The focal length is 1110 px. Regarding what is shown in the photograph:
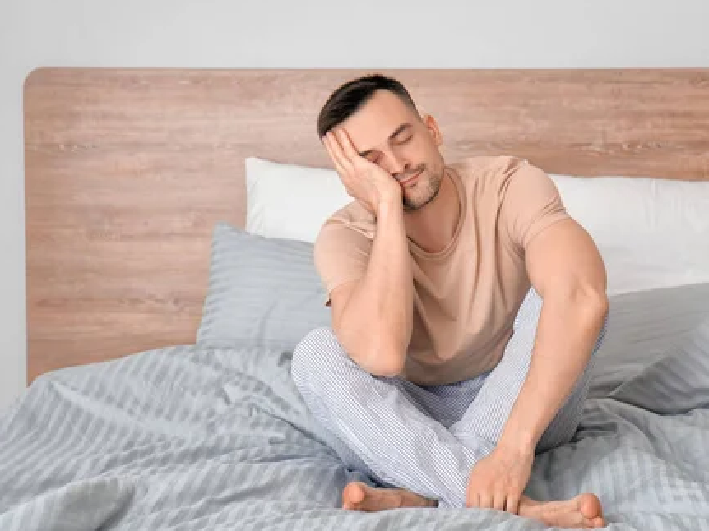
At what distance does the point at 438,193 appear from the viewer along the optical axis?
1962mm

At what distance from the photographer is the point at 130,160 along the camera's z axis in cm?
291

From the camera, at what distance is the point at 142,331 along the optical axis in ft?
9.65

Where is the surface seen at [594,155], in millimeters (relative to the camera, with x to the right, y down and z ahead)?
(609, -279, 2790)

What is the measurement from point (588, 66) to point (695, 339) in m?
0.99

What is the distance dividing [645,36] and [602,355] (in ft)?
3.14

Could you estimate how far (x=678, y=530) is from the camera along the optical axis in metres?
1.38

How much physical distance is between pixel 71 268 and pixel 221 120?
0.56 m

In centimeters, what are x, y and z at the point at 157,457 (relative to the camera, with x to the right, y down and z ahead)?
(-32, 31, 178)

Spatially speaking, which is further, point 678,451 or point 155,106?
point 155,106

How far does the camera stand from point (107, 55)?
9.80 ft

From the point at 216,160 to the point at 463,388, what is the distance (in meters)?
1.20

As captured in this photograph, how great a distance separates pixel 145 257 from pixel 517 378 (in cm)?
145

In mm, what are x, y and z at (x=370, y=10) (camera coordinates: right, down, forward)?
(43, -668, 2905)

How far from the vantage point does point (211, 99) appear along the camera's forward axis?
288cm

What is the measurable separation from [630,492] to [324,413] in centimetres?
50

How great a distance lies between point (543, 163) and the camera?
281 centimetres

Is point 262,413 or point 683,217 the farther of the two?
point 683,217

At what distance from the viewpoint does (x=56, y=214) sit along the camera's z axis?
295 centimetres

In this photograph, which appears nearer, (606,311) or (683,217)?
(606,311)

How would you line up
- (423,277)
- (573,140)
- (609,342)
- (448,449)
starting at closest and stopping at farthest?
(448,449), (423,277), (609,342), (573,140)

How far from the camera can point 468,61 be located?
2.88 m

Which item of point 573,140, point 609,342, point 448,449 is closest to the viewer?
point 448,449
